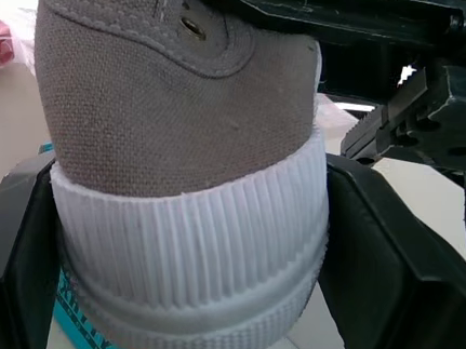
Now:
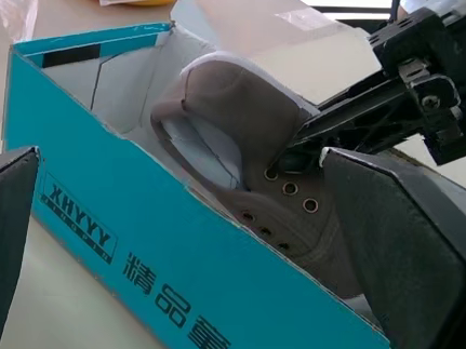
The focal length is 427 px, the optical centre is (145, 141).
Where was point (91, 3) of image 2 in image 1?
hidden
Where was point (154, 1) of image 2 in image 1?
hidden
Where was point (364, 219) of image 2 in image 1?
on the gripper
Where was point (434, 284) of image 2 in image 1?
on the gripper
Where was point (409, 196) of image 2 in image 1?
on the gripper
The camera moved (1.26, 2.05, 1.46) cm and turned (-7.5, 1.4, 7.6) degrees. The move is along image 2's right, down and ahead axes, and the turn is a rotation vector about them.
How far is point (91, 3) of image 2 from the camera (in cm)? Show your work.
Same point in image 1: hidden, so can't triangulate
Depth by eye ≈ 52.0 cm
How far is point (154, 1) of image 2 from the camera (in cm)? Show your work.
Same point in image 1: hidden, so can't triangulate
Depth by eye ≈ 54.4 cm
